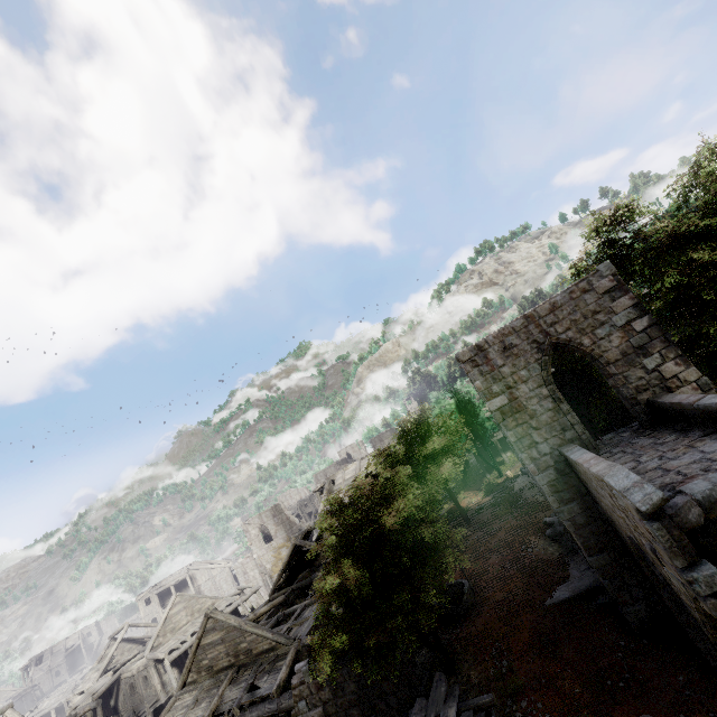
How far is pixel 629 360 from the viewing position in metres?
12.0

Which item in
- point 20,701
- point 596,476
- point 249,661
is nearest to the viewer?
point 596,476

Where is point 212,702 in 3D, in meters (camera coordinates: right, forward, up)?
(-7.09, 17.38, -16.70)

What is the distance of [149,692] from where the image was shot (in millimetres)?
30672

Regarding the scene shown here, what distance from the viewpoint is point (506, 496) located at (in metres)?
23.9

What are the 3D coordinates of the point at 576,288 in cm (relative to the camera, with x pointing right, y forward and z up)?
(769, 1265, 247)

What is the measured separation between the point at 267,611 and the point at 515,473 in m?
21.6

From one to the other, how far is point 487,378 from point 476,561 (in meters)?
12.3

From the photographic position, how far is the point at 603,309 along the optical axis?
486 inches

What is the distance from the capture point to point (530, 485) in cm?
2427

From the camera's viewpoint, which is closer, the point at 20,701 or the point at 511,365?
the point at 511,365

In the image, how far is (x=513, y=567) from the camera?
1680cm

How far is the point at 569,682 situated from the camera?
1088 centimetres

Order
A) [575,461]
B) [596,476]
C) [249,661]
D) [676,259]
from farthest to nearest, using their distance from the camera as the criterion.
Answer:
1. [249,661]
2. [676,259]
3. [575,461]
4. [596,476]

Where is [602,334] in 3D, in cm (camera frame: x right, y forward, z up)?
(834, 1227, 82)

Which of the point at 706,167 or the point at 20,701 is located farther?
the point at 20,701

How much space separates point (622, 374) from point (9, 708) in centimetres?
4511

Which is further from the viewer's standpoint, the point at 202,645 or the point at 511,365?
the point at 202,645

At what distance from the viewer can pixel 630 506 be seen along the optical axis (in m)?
7.00

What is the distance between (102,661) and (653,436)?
52957mm

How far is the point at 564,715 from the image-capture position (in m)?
10.2

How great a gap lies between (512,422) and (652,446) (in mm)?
3910

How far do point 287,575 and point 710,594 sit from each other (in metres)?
28.7
